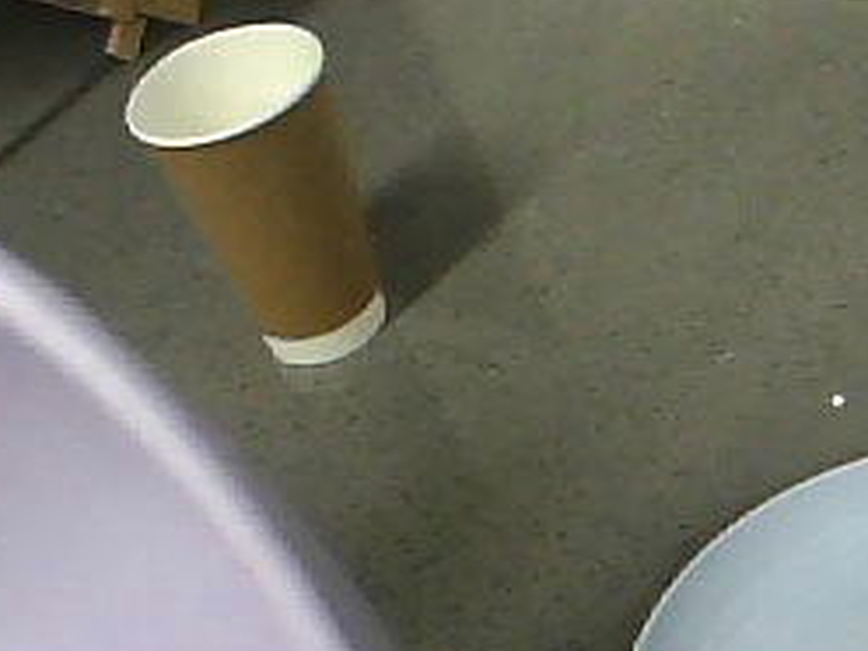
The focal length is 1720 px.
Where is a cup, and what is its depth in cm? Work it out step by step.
Position in the image: (236, 110)
Edge pixels: (212, 37), (297, 362)
Apparent size = √((297 - 212)² + (362 - 37)²) = 336 px
True size ≈ 14.5 cm
Distance from the camera = focal length · true size / apparent size = 1720 · 14.5 / 336 = 74.2 cm
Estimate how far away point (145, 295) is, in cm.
86.7
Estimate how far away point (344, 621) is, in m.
0.103
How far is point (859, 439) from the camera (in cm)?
66.1
